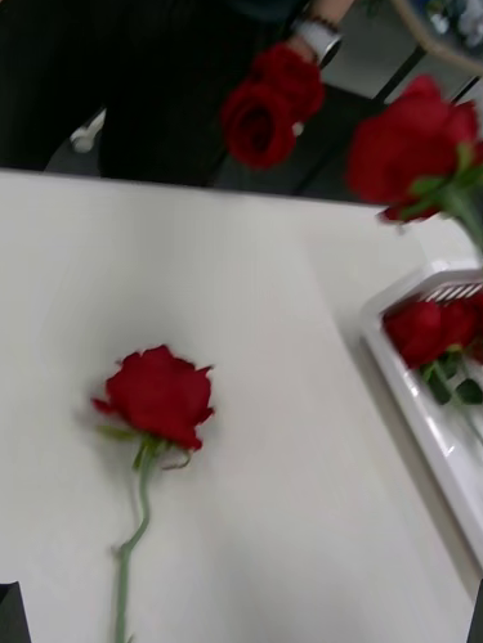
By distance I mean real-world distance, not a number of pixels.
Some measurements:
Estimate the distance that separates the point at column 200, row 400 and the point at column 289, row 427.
0.136m
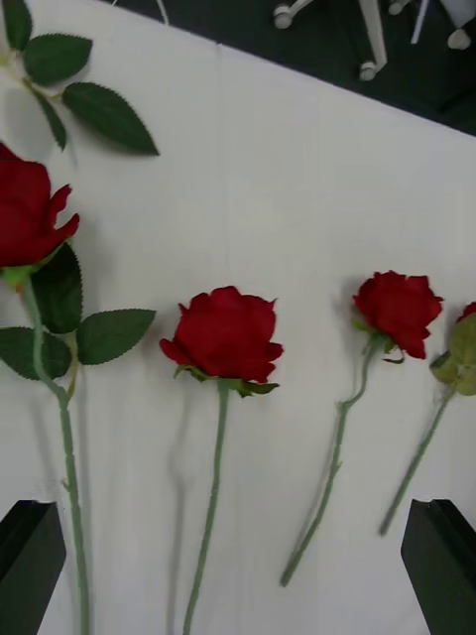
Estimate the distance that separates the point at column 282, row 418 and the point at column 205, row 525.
0.110m
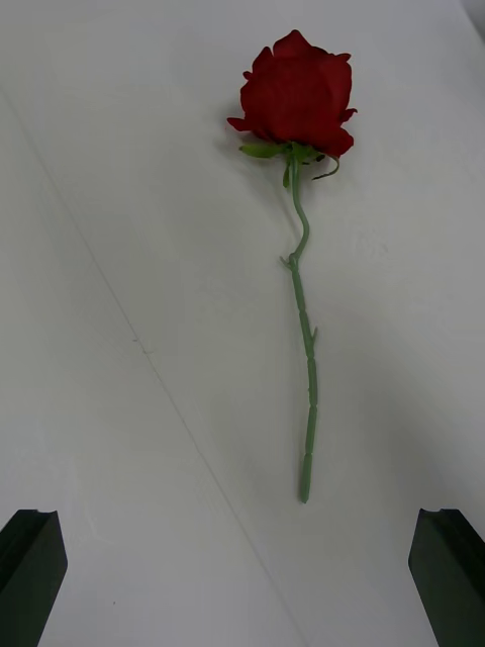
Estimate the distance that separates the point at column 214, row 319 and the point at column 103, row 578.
0.169m
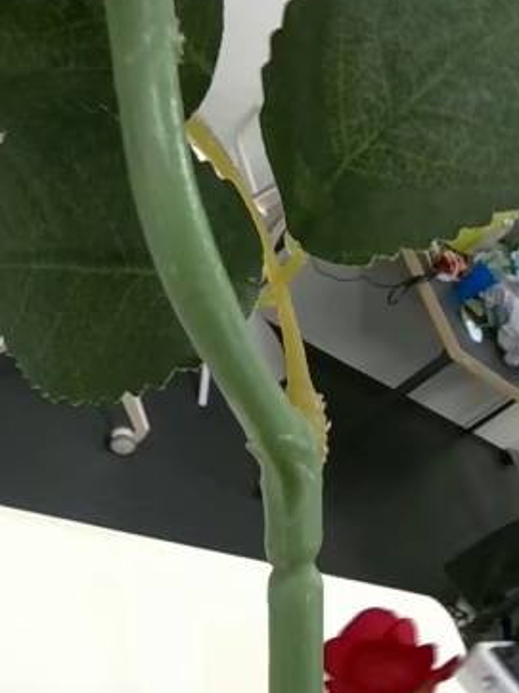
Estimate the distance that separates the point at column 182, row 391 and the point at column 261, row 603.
1.511m
